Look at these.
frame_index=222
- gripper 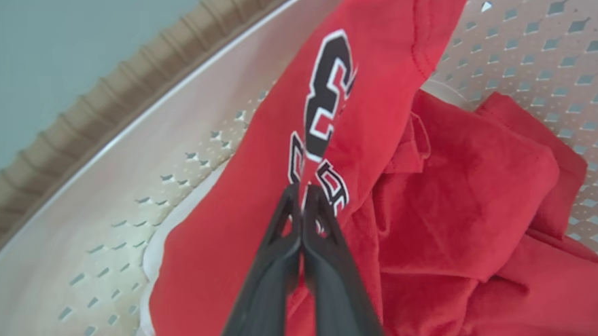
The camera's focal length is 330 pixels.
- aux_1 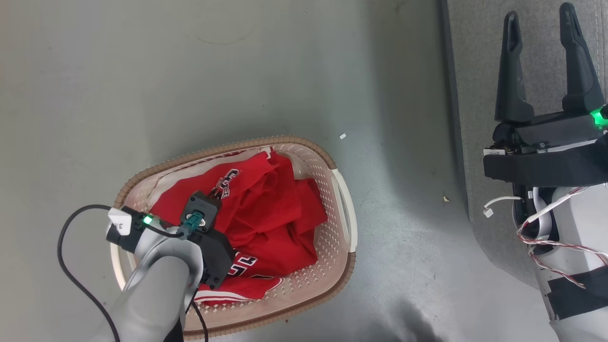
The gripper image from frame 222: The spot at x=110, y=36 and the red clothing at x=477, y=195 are 26.3 cm apart.
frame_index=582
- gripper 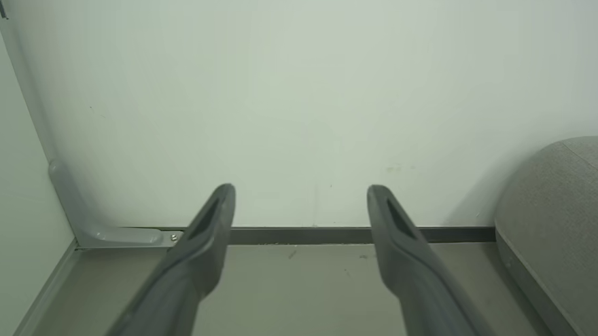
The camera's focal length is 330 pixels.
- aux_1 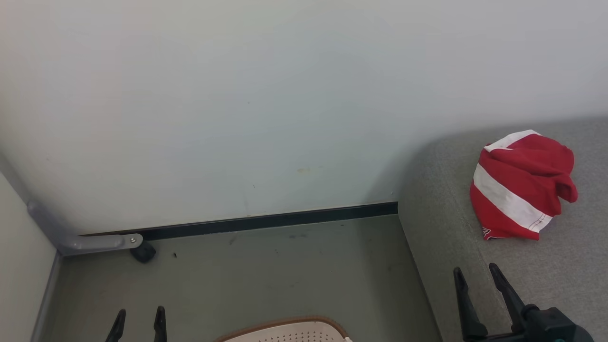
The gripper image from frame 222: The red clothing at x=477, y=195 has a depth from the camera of 15.1 cm.
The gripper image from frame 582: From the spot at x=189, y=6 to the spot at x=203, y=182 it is 31.7 cm.
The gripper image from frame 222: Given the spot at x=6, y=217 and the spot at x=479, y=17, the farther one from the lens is the spot at x=479, y=17.
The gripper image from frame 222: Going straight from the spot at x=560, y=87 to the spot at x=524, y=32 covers 3.8 cm.
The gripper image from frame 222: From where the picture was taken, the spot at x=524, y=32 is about 16.3 cm away.
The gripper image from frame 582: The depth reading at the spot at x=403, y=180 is 69.0 cm.
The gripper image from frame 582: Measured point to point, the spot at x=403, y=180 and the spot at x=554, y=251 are 29.0 cm apart.
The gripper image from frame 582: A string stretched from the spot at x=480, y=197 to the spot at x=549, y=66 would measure 29.6 cm.
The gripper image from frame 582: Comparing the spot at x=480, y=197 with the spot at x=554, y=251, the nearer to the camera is the spot at x=554, y=251.
